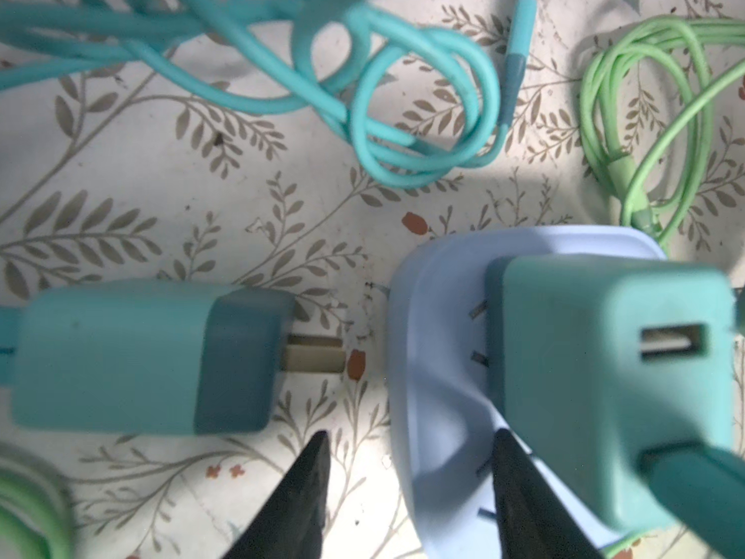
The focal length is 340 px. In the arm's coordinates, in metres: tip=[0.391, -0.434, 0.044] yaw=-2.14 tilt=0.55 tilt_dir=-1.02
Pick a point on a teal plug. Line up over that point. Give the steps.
Teal plug: at (138, 356)
Spot straight below the gripper: (406, 452)
Gap right in the image ≈ -0.057 m
Gap up in the image ≈ 0.032 m
Image right, in the arm's axes = (cos(yaw), sin(yaw)) = (cos(-2.14), sin(-2.14)) = (-0.539, -0.842)
Image up, in the arm's axes = (-sin(yaw), cos(yaw)) = (0.842, -0.539)
Move = gap right * image right + gap up * image up = -0.057 * (-0.539, -0.842) + 0.032 * (0.842, -0.539) = (0.058, 0.031) m
Target = tip + move = (0.391, -0.434) + (0.058, 0.031) = (0.449, -0.403) m
Length of the move = sqrt(0.058^2 + 0.031^2) = 0.066 m
Lined up already (within 0.02 m)? 0.066 >= 0.02, so no
